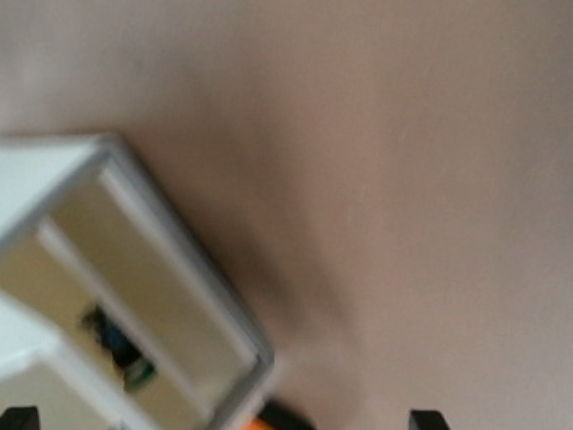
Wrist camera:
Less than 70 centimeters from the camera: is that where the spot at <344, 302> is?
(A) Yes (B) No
(A) Yes
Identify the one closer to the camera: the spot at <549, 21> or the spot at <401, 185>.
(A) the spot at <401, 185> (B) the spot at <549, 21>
(B) the spot at <549, 21>
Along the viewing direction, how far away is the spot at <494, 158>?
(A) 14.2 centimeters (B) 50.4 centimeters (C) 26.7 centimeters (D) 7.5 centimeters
(C) 26.7 centimeters
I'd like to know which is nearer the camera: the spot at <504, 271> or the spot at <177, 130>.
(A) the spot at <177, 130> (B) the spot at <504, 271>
(B) the spot at <504, 271>
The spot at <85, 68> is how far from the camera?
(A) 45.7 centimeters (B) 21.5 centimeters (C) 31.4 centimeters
(A) 45.7 centimeters
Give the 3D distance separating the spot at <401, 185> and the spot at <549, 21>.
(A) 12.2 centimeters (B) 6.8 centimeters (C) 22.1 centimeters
(A) 12.2 centimeters
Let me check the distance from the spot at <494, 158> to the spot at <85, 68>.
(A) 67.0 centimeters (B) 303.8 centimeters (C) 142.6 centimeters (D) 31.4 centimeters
(D) 31.4 centimeters
